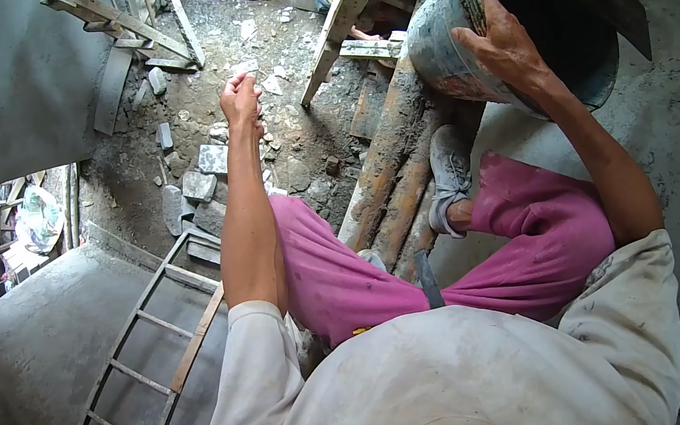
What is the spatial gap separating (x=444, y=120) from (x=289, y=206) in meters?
0.448

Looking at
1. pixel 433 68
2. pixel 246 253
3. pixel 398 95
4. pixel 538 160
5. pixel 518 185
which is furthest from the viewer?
pixel 538 160

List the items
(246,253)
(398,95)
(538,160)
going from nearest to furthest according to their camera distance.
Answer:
(246,253) < (398,95) < (538,160)

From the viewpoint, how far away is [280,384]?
0.243 m

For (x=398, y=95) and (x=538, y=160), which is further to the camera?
(x=538, y=160)

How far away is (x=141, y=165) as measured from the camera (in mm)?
2097

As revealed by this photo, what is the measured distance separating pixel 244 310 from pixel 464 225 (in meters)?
0.471

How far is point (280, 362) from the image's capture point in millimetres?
257

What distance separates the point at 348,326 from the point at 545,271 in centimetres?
29.8

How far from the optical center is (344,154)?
2.082 m

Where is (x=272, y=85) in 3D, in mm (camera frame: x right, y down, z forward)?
(-504, -932, 1926)

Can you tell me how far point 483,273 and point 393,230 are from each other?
1.117 feet

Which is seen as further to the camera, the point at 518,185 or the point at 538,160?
the point at 538,160

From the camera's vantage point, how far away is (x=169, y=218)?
208.2cm

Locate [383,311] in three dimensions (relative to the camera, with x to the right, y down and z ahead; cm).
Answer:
(6.3, 14.8, 40.4)

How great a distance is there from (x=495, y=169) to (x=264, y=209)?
0.386 meters

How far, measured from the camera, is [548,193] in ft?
0.975

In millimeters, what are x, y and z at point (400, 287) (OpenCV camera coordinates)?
(92, 115, 421)

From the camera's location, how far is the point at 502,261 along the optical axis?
1.189 feet

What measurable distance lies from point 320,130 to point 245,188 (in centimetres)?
178.6

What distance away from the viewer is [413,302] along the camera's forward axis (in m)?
0.400

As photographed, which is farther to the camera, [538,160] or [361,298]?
[538,160]

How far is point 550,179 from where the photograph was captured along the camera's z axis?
29.5 cm
